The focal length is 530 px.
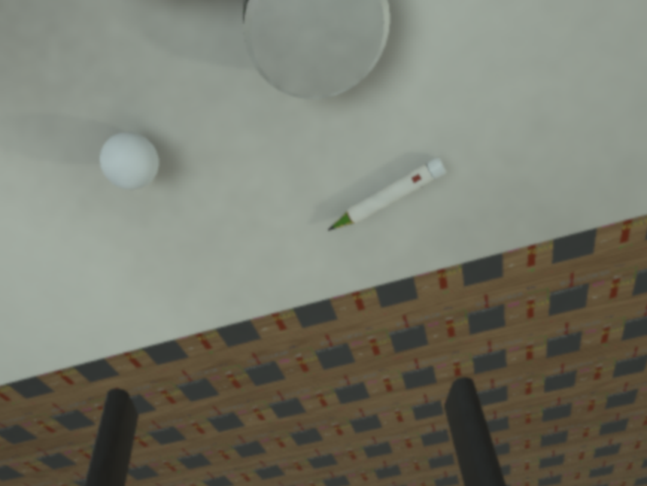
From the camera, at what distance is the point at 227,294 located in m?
0.502

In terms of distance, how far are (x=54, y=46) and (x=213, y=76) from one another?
0.100 metres

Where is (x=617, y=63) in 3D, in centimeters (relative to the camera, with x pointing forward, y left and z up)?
(39.0, -20.4, 12.4)

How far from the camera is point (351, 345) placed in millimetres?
2110

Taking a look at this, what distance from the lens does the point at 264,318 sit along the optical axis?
6.360 feet

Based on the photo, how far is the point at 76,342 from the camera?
1.722ft

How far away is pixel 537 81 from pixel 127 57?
0.282m

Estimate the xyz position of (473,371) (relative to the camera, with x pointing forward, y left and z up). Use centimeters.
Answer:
(234.3, -66.0, -57.3)

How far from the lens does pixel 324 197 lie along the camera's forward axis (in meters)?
0.438

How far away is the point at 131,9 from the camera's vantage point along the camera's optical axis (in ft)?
1.062

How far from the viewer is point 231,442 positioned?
255.5 centimetres

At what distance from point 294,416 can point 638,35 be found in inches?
90.98

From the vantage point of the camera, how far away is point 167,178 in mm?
406
